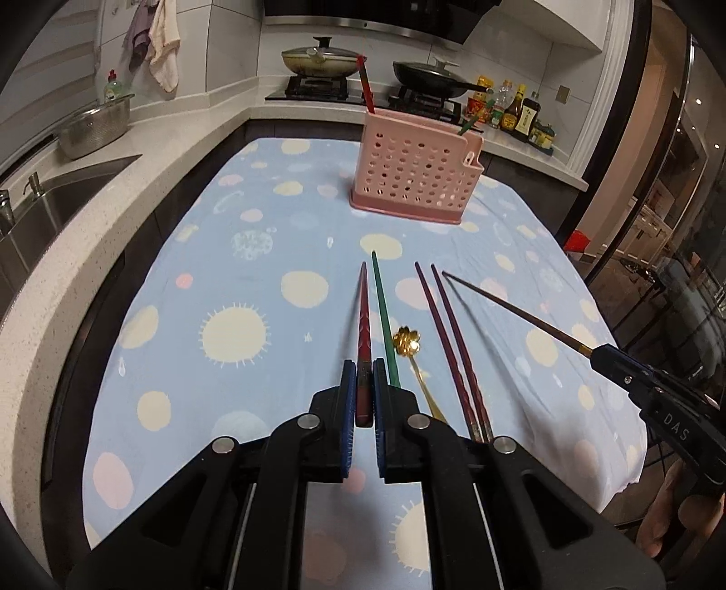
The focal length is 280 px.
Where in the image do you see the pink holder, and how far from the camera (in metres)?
(415, 181), 0.370 metres

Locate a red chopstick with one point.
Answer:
(363, 324)

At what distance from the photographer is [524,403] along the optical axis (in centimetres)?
23.2

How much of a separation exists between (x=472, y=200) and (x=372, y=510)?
0.540m

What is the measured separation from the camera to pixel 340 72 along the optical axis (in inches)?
29.90

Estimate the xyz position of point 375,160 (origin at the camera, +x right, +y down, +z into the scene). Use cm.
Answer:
(1.6, -18.2, 34.9)

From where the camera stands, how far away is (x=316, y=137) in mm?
732

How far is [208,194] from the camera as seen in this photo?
1.217 feet

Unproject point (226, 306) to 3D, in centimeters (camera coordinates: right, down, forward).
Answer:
(-13.4, 1.2, 24.8)

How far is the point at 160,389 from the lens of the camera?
179 millimetres

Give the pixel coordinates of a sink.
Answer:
[50, 204]

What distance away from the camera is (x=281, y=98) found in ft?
2.296

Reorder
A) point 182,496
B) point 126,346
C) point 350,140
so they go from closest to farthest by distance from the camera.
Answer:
point 182,496 → point 126,346 → point 350,140

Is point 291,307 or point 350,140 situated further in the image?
point 350,140

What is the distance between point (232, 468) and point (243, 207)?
0.372 m

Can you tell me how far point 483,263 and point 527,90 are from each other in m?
1.446

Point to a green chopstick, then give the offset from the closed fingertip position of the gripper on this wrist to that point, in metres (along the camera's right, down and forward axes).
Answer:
(383, 313), offset (0.020, -0.016, 0.147)

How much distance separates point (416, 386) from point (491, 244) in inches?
11.38

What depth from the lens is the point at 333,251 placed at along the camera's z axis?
0.328 metres

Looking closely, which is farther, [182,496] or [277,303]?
[277,303]

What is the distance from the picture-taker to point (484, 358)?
262 millimetres

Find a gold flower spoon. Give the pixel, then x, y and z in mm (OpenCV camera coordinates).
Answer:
(405, 341), at (38, 43, 249)

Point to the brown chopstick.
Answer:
(523, 315)
